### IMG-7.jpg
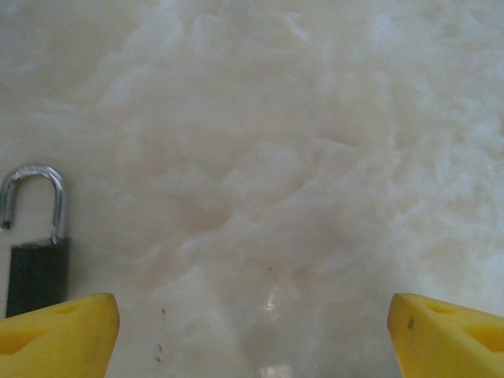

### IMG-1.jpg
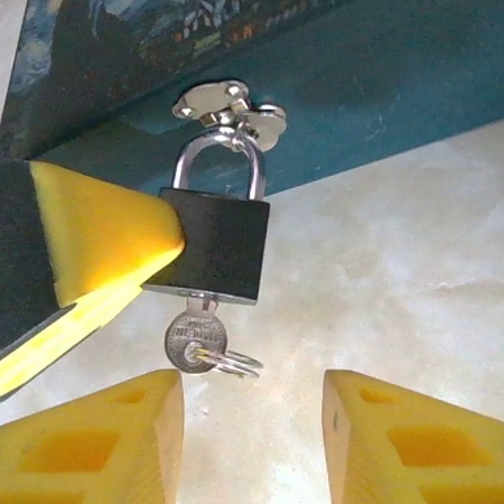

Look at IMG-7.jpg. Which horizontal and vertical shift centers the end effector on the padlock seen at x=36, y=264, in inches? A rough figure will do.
3 inches to the left, then 0 inches up.
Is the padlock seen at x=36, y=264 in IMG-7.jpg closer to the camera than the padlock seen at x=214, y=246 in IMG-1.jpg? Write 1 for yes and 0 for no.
1
